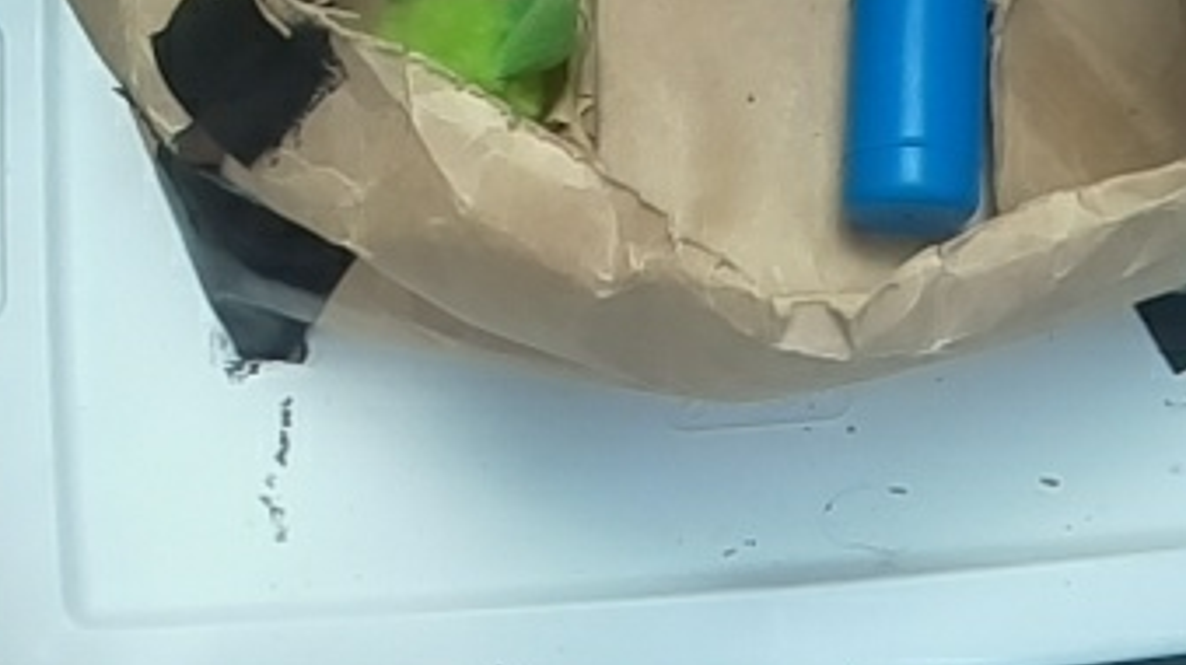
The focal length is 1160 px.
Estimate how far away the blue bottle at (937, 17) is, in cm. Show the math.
Physical span ≈ 3.2 cm
Endpoints: (851, 17), (988, 17)
Span in the image = 988 − 851 = 137 px
Depth = focal length × physical span ÷ span in the image = 1160 × 3.2 ÷ 137 = 27.1 cm
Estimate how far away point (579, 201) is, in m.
0.168
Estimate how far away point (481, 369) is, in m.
0.289
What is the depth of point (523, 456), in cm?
28.7
